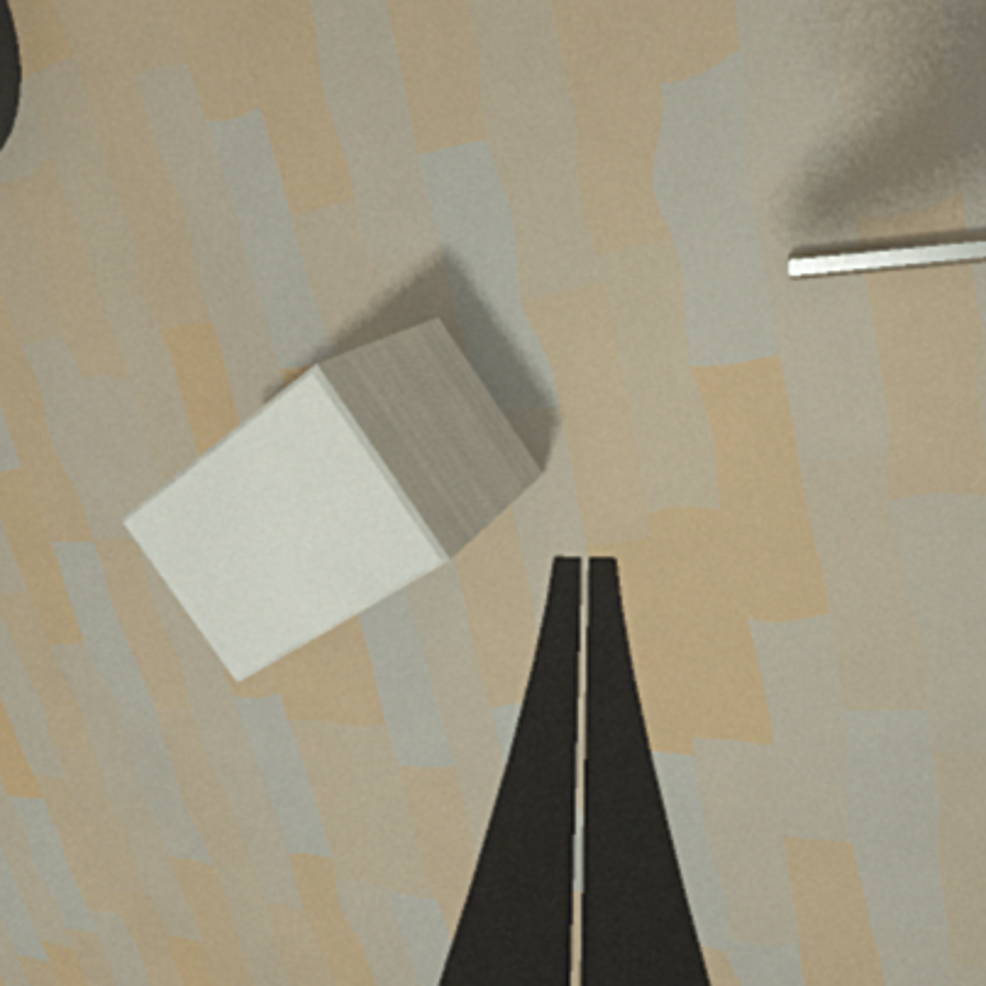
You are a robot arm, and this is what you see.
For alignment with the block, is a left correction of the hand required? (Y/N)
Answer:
Y
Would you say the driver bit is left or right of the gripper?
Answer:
right
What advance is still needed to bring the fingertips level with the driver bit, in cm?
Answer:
9.5 cm
